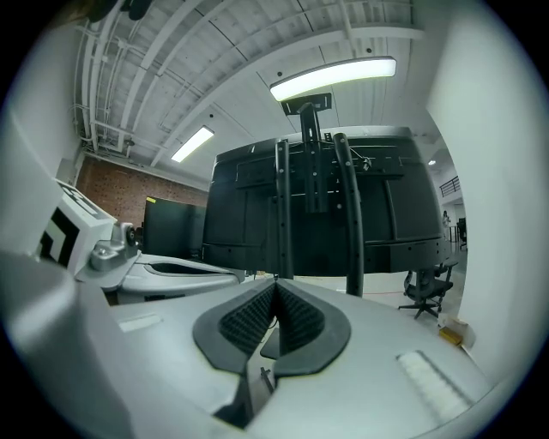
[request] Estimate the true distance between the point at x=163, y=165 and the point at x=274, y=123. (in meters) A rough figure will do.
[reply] That's roughly 2.97 meters.
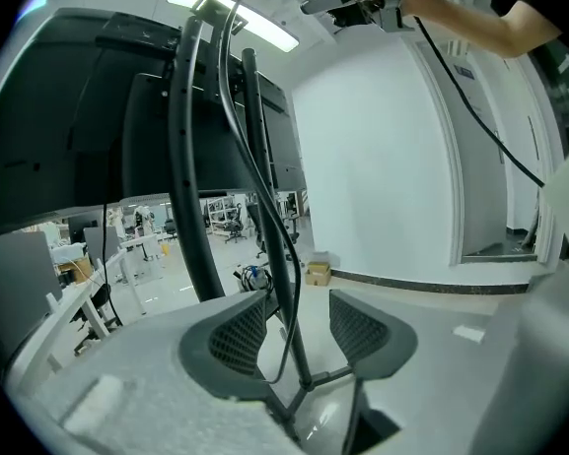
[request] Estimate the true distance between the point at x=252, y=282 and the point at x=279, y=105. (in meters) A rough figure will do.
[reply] That's roughly 0.67 meters.
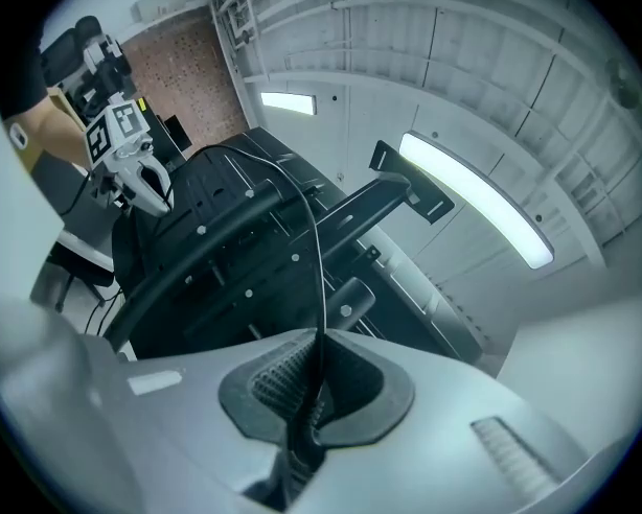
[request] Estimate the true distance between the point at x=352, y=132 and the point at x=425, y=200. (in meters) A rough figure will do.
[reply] That's roughly 1.69 meters.
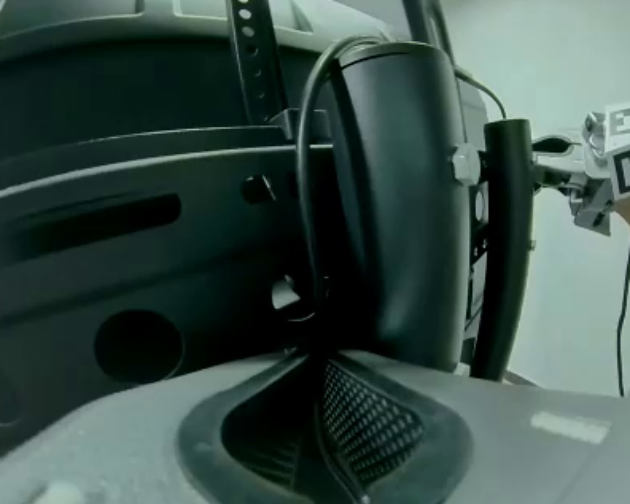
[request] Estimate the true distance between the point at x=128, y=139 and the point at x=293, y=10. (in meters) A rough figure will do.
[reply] That's roughly 0.24 meters.
